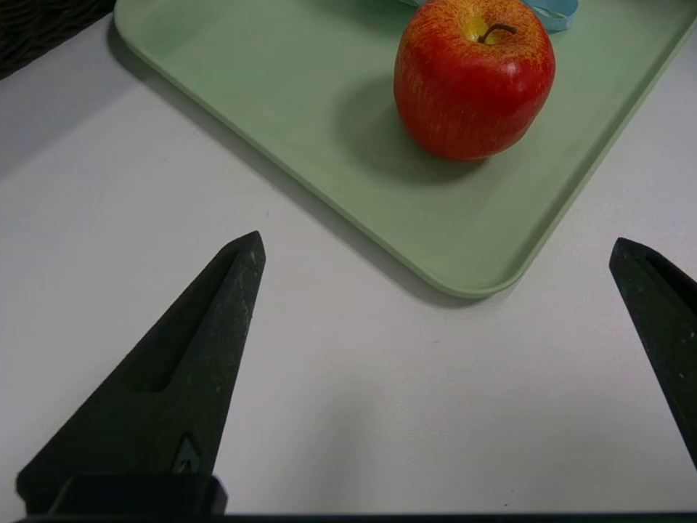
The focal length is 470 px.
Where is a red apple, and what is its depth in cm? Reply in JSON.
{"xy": [475, 79], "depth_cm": 20.5}
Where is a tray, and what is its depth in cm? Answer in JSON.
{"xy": [300, 108], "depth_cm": 26.1}
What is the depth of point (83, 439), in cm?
6.6
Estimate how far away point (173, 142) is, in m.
0.244
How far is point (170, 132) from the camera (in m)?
0.246
